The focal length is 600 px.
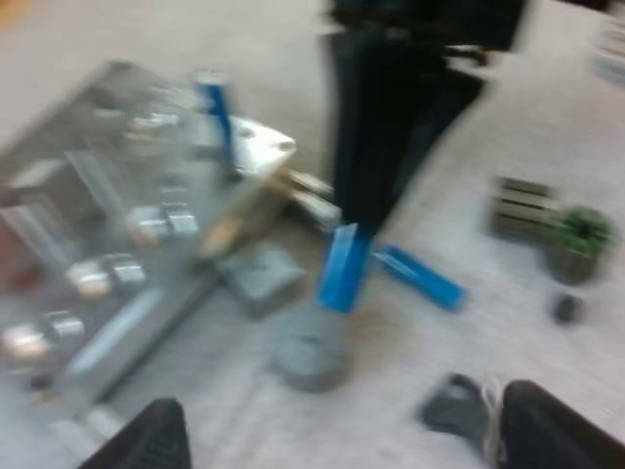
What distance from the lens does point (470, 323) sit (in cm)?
39.8

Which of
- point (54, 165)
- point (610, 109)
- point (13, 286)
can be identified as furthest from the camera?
point (610, 109)

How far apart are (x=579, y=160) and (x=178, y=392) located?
346 millimetres

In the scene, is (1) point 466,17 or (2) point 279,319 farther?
(2) point 279,319

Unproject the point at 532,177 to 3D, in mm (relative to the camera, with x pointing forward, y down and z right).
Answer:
(464, -44, 170)

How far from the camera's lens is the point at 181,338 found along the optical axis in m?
0.410

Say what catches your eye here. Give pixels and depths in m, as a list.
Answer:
- blue cylinder (343, 267): 0.242 m
- metal fixture (107, 260): 0.384 m

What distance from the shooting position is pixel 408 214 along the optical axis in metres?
0.454

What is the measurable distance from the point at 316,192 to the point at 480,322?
0.150m

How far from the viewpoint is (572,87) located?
1.690 feet

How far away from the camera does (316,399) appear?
0.377 metres

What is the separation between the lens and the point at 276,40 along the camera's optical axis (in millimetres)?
583

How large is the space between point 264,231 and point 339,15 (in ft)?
0.828

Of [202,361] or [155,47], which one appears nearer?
[202,361]

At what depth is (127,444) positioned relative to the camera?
81 millimetres

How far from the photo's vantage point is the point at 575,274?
40.0cm

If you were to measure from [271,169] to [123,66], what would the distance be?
0.165 metres

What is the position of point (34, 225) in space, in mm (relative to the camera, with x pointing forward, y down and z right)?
(383, -5, -174)
